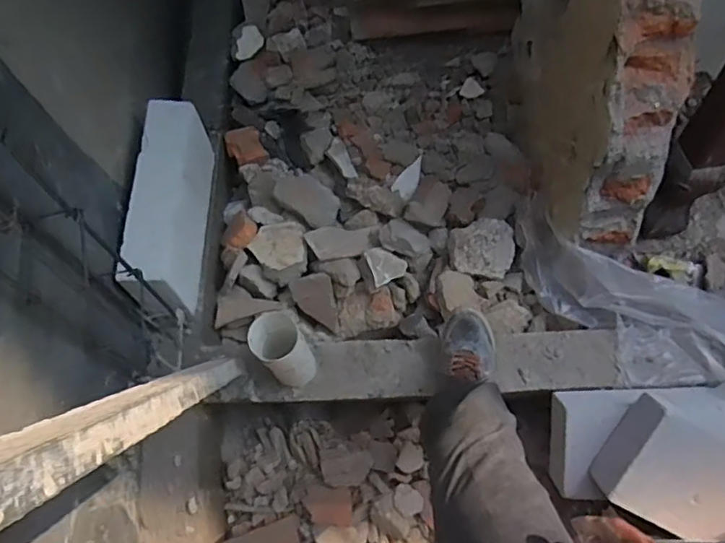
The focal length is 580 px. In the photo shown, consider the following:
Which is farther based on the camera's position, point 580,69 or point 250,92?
point 250,92

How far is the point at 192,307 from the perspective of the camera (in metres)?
1.268

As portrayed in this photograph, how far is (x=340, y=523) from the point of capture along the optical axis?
4.216ft

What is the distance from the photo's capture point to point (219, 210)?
4.964 ft

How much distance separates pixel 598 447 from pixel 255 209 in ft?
3.146

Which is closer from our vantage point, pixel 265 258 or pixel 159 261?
pixel 159 261

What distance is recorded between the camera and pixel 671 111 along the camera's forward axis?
103.0 cm

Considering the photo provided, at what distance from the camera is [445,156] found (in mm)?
1504

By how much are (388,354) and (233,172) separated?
0.681 meters

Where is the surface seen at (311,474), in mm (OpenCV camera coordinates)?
(-117, 469, 1328)

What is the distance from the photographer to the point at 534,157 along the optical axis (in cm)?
147.6

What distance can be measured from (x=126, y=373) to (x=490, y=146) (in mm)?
1033

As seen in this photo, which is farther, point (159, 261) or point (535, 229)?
point (535, 229)

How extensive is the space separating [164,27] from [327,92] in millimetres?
469

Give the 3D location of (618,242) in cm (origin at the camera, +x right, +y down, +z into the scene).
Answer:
(56.3, -6.4, 126.7)

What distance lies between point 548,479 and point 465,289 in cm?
46.6

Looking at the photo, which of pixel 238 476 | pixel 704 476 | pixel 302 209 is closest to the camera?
pixel 704 476

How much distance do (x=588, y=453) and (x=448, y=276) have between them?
1.582ft

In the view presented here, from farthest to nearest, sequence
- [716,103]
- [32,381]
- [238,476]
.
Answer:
1. [238,476]
2. [716,103]
3. [32,381]

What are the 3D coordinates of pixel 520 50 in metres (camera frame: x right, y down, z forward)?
(0.413, -0.580, 1.509)

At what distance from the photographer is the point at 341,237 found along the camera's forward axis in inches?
54.98

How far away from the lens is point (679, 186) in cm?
135.5

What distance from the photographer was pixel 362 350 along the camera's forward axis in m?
1.270
